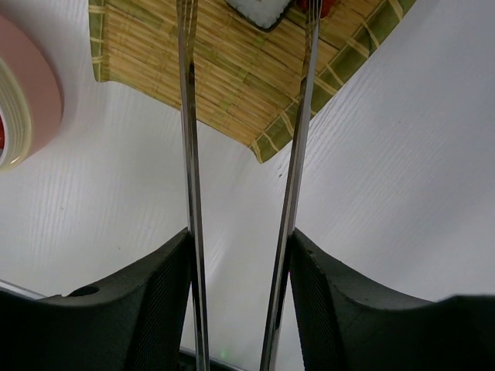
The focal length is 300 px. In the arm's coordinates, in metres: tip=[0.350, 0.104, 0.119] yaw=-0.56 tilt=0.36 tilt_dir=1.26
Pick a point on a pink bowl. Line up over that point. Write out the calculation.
Pink bowl: pixel (29, 69)
Spot straight below the gripper: (254, 148)
Offset right in the image ≈ -0.149 m
Offset up in the image ≈ 0.060 m
Image right, in the arm's axes = (cos(yaw), sin(yaw)) = (cos(-0.56), sin(-0.56)) = (0.847, -0.531)
Image up, in the arm's axes = (-sin(yaw), cos(yaw)) = (0.531, 0.847)
Move = offset right * image right + offset up * image up = -0.149 * (0.847, -0.531) + 0.060 * (0.531, 0.847) = (-0.094, 0.130) m
Goal = tip + move = (0.350, 0.104) + (-0.094, 0.130) = (0.256, 0.234) m
Distance to move = sqrt((-0.094)^2 + 0.130^2) = 0.160 m
Lined up before moving (within 0.02 m)? 0.160 >= 0.02, so no
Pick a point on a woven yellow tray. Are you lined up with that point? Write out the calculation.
Woven yellow tray: pixel (248, 67)
Spot straight below the gripper: (254, 148)
Offset right in the image ≈ -0.004 m
Offset up in the image ≈ 0.063 m
Image right, in the arm's axes = (cos(yaw), sin(yaw)) = (cos(-0.56), sin(-0.56)) = (0.847, -0.531)
Image up, in the arm's axes = (-sin(yaw), cos(yaw)) = (0.531, 0.847)
Move = offset right * image right + offset up * image up = -0.004 * (0.847, -0.531) + 0.063 * (0.531, 0.847) = (0.030, 0.055) m
Goal = tip + move = (0.350, 0.104) + (0.030, 0.055) = (0.380, 0.159) m
Distance to move = sqrt(0.030^2 + 0.055^2) = 0.063 m
Lined up (within 0.02 m)? 0.063 >= 0.02, so no
